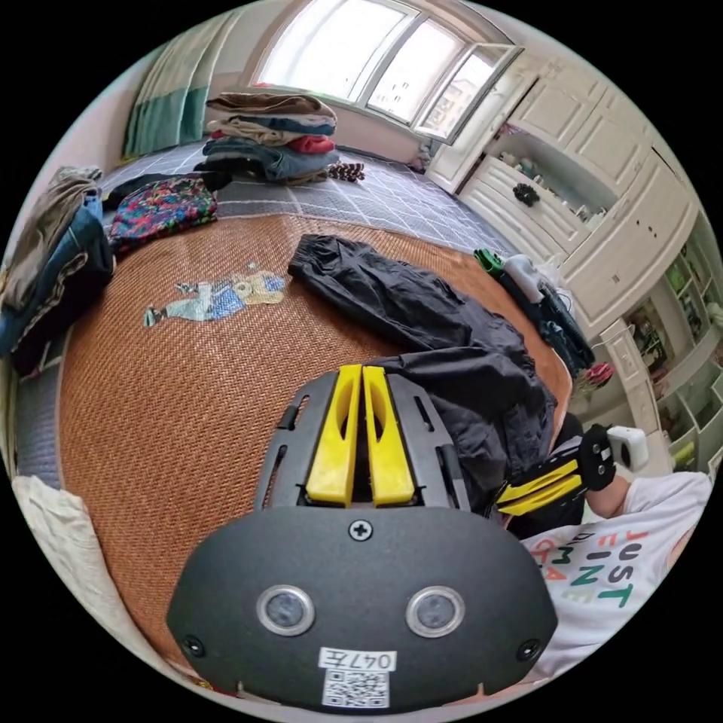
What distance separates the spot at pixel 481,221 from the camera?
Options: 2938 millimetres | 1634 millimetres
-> 1634 millimetres
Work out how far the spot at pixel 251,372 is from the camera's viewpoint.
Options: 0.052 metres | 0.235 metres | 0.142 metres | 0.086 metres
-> 0.235 metres
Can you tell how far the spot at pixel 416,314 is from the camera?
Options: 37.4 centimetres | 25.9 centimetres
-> 37.4 centimetres
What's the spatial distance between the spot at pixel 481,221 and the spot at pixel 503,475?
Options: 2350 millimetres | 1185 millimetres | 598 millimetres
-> 2350 millimetres
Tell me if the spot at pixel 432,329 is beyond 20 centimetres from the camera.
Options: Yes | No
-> Yes
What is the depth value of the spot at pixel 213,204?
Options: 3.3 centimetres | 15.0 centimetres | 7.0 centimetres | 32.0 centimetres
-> 32.0 centimetres
